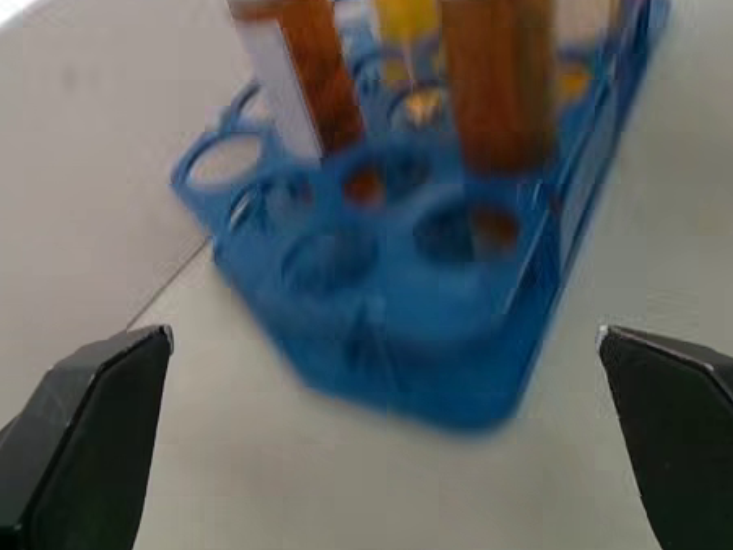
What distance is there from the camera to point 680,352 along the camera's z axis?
86 millimetres

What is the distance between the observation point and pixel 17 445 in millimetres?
64

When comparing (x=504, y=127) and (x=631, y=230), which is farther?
(x=631, y=230)

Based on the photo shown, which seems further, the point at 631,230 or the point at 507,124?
the point at 631,230

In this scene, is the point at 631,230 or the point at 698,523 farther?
the point at 631,230

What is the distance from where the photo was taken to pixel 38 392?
0.233ft

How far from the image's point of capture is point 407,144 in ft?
0.720

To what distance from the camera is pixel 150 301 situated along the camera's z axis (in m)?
0.268

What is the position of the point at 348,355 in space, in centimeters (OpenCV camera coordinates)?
(-0.6, 2.5, 19.5)

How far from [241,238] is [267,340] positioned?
3.9cm

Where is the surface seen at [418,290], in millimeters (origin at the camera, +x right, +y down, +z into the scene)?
(15, 5, 184)

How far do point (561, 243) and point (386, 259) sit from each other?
0.191 ft

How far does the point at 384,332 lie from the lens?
17.8 cm

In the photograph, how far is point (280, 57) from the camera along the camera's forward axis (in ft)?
0.621

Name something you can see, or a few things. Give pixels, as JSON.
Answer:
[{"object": "rack", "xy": [449, 349]}]

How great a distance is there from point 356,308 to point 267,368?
2.13 inches

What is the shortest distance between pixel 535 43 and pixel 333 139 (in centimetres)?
6.7

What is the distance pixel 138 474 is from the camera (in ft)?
0.277
